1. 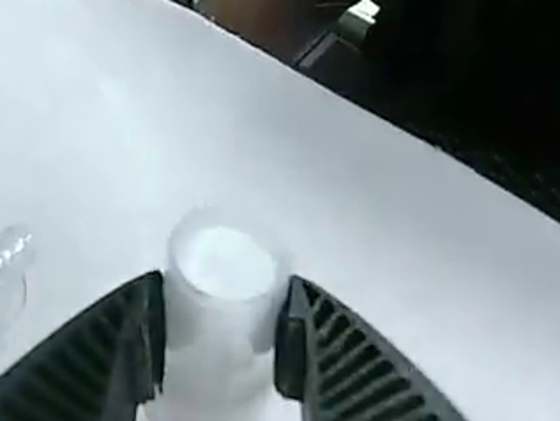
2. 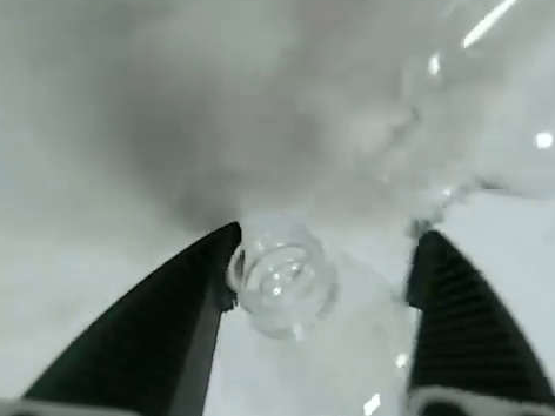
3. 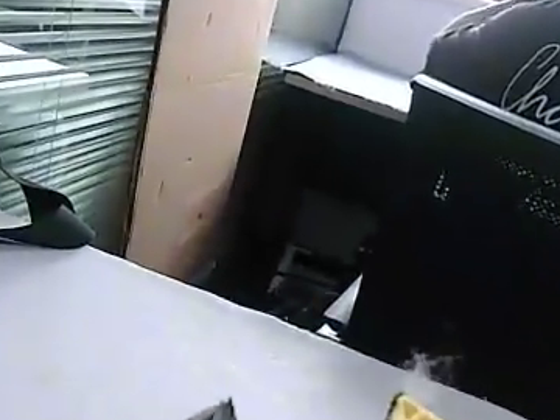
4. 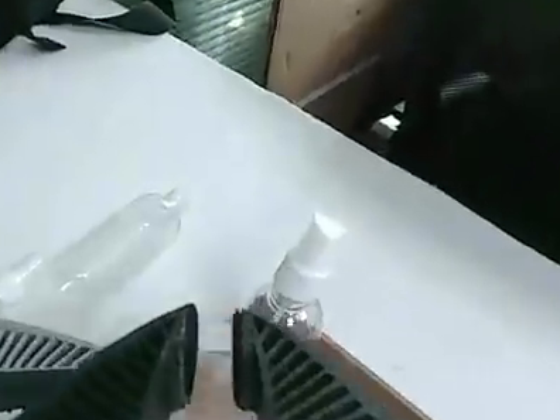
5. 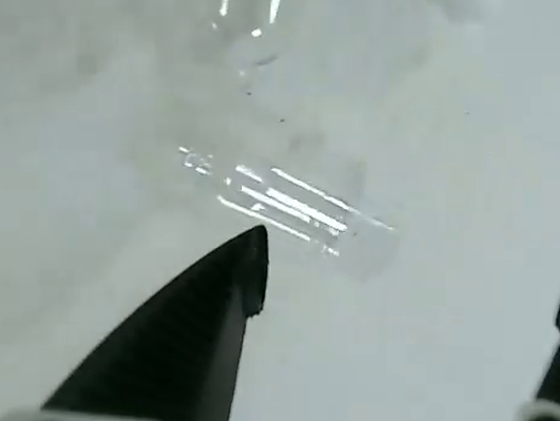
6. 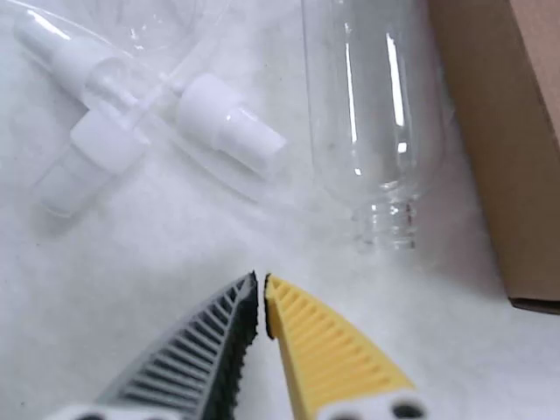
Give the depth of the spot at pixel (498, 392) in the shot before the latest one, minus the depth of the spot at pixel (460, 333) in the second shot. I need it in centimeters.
28.2 centimeters
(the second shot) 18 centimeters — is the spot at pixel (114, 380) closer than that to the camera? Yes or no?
Yes
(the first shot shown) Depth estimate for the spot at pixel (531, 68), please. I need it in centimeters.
52.3 centimeters
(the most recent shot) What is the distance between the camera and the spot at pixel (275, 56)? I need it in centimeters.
19.7 centimeters
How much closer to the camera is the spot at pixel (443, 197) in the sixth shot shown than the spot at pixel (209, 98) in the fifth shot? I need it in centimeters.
5.4 centimeters
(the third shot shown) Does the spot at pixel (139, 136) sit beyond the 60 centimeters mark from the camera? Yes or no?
Yes
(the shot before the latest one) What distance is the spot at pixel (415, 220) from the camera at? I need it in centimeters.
30.9 centimeters
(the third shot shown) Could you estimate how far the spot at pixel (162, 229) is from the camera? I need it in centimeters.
120.2 centimeters
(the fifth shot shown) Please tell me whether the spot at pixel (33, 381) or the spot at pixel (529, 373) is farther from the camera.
The spot at pixel (529, 373)
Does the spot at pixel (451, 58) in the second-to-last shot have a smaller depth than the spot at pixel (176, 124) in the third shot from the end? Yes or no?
Yes
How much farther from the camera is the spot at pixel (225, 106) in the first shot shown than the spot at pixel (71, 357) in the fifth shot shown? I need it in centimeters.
19.0 centimeters
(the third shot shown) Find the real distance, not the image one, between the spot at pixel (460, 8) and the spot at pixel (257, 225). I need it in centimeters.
80.7 centimeters
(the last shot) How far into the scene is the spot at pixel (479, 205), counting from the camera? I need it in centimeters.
18.8 centimeters
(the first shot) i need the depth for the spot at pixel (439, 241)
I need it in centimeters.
41.0 centimeters
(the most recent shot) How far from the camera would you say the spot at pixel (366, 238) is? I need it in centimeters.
18.5 centimeters
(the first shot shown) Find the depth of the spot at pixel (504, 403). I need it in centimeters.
36.3 centimeters
